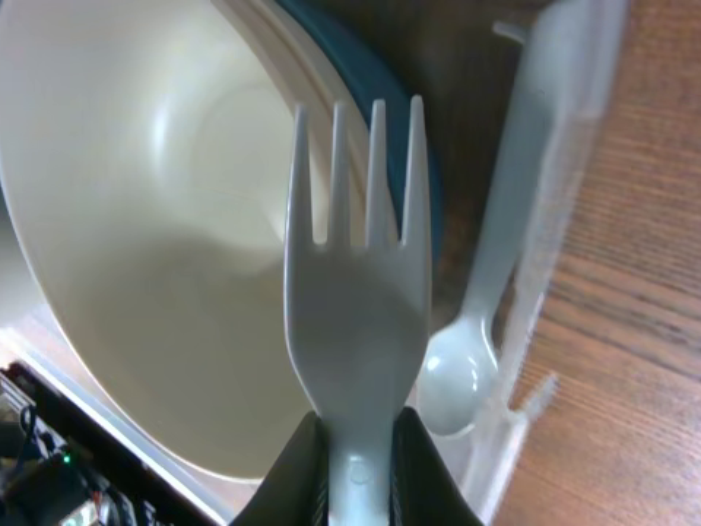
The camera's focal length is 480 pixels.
In this picture, how far from the camera is the spot at 637,475? (Unit: centimetres) A rough figure will do. Answer in a sentence.
The spot at 637,475 sits about 18 cm away.
At what distance from the camera does the spot at 643,200 appear? (Unit: centimetres) A rough figure will do. Tell me briefly.
15 cm, roughly.
Which is the closer of the two, the spot at 468,440 or the spot at 443,75? Tell me briefly.
The spot at 443,75, it seems.
Quick check: how far is the spot at 625,152 from the spot at 637,475? (Unit: centimetres) A rough figure will do. Tell me briefly.
Just about 12 cm.
which one is more distant the spot at 625,152 or the spot at 389,439
Answer in a sentence.
I think the spot at 625,152.
Camera-to-spot at 535,504 range? (Unit: centimetres) A rough figure will do. Answer in a sentence.
It's about 21 cm away.
